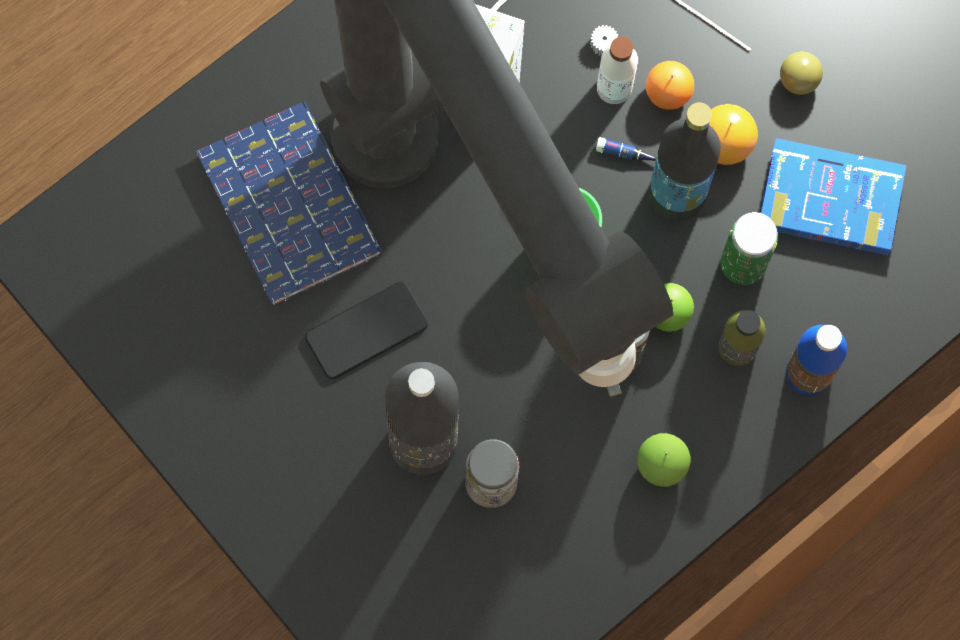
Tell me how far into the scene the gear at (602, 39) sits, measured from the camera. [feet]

11.0

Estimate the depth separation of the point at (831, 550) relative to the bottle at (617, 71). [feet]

1.7

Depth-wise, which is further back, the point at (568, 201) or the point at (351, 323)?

point at (351, 323)

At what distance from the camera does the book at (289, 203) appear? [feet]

10.8

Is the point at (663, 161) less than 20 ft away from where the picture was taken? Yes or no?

Yes

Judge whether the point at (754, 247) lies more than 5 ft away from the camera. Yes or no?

Yes

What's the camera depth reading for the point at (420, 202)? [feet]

10.9

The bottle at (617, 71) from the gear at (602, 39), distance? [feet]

0.4

